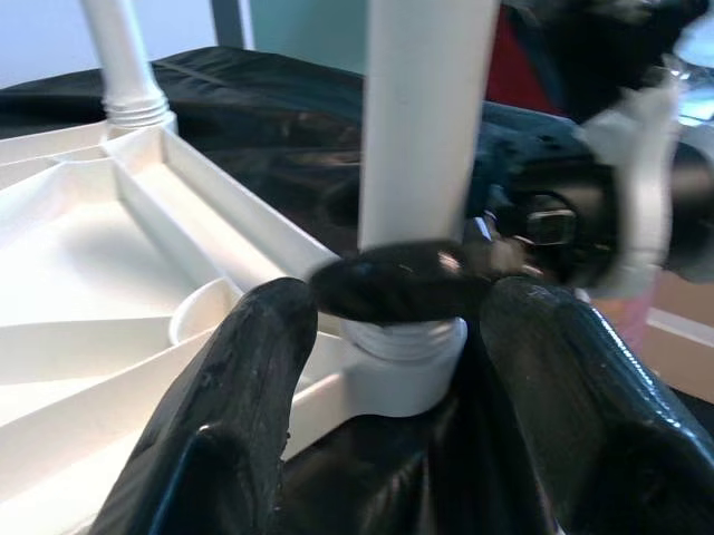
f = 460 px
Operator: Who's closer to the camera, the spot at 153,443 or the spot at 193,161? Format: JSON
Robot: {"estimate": "spot at 153,443"}
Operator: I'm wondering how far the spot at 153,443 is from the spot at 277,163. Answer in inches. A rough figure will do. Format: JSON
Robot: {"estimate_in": 12}
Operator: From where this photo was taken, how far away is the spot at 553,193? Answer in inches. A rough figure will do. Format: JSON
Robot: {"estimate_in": 5}
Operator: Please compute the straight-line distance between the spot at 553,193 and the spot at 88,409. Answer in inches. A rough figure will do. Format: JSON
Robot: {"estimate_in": 6}
